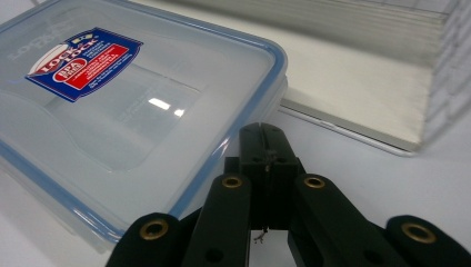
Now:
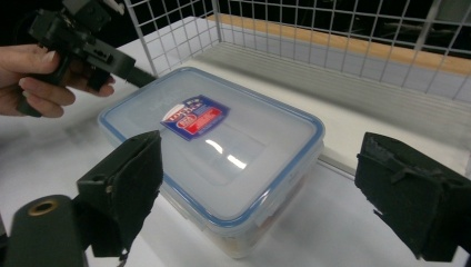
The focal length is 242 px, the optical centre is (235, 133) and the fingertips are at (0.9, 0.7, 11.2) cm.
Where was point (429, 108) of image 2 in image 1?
[386, 22]
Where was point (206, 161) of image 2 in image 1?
[102, 131]
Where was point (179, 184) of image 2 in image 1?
[56, 177]
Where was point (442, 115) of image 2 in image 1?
[401, 29]
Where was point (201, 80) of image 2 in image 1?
[98, 6]
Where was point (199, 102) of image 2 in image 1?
[92, 39]
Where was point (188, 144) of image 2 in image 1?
[72, 106]
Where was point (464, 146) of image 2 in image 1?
[427, 63]
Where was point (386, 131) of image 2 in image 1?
[339, 55]
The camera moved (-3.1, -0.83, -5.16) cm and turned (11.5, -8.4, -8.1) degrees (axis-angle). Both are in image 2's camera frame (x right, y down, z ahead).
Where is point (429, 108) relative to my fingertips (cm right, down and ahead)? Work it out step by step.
Same point in image 1: (386, 22)
Lens distortion: small
Corrected for the turn = (386, 22) rotated by (-11.5, 8.4, 8.1) degrees = (441, 93)
Parallax in y = 93 - 108 = -15 px
Pixels from centre = 93 - 133 = -40 px
Depth = (focal length * move down - pixels from centre * move ahead) / parallax = (242 * (-0.83) - (-40) * (-5.16)) / (-15) = (-200.86 - 206.4) / (-15) = -407.26 / (-15) = 27.2 cm
Right of the camera ~ 22.1 cm
Down from the camera ~ -2.8 cm
Offset = (right, down, depth) - fingertips = (22.1, -2.8, 27.2) - (0.9, 0.7, 11.2) = (21.2, -3.5, 16.0) cm
Between the fingers? no
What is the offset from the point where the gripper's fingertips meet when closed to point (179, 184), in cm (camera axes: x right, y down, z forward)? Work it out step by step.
Same point in image 1: (56, 177)
Lens distortion: small
Corrected for the turn = (56, 177) rotated by (-11.5, 8.4, 8.1) degrees = (92, 200)
Parallax in x = 92 - 179 = -87 px
Pixels from centre = 92 - 235 = -143 px
Depth = (focal length * move right - pixels from centre * move ahead) / parallax = (242 * (-3.1) - (-143) * (-5.16)) / (-87) = (-750.2 - 737.88) / (-87) = -1488.08 / (-87) = 17.1 cm
Right of the camera = (x - centre x) * depth / focal length = (179 - 235) * 17.1 / 242 = -4.0 cm
Down from the camera = (y - centre y) * depth / focal length = (184 - 133) * 17.1 / 242 = 3.6 cm
Offset = (right, down, depth) - fingertips = (-4.0, 3.6, 17.1) - (0.9, 0.7, 11.2) = (-4.9, 2.9, 5.9) cm
Between the fingers? no
